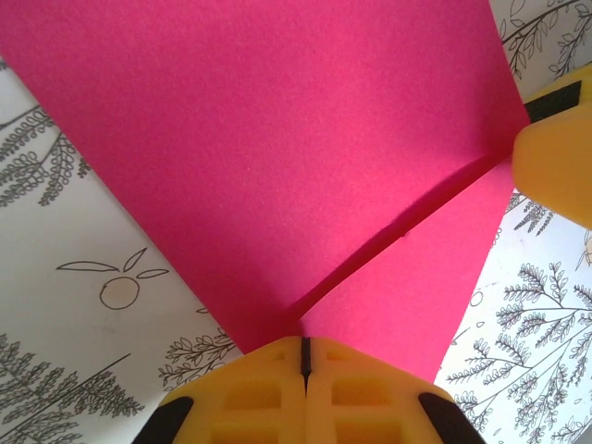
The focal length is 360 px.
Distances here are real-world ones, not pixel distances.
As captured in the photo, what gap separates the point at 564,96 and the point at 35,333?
148 millimetres

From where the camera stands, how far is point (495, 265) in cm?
13.4

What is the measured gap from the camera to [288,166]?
9.1 centimetres

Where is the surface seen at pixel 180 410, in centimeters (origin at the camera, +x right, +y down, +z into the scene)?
(-2.0, 3.1, 5.9)

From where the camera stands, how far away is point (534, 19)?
11.6cm

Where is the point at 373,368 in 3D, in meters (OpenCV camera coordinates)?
(0.015, 0.029, 0.072)

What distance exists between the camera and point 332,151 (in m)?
0.10

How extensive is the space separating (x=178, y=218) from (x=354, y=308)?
0.191ft

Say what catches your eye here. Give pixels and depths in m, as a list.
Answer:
- folded pink paper (277,156): 0.090 m

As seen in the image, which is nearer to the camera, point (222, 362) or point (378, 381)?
point (378, 381)

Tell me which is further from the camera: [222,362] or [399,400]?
[222,362]

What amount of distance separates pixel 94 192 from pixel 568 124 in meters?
0.10

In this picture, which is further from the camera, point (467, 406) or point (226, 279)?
point (467, 406)

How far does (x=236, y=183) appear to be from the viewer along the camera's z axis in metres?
0.09

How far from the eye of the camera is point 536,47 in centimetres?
11.9

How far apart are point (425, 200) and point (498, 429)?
0.399ft

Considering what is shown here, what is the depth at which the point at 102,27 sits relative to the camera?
0.231ft

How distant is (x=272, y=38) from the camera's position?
8.3 centimetres
